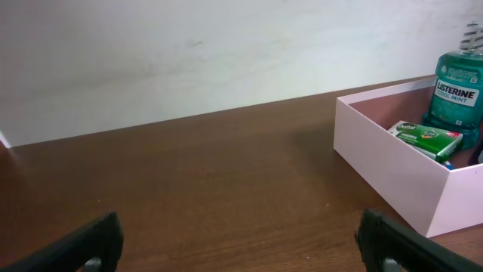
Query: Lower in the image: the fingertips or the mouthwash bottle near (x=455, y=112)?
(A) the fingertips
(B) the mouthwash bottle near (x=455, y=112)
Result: A
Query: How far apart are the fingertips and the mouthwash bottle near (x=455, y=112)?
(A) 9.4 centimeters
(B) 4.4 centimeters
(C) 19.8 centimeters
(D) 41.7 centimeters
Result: D
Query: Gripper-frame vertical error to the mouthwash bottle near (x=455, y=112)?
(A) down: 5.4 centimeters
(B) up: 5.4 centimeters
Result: A
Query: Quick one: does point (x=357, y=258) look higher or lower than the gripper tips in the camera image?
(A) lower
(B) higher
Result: A
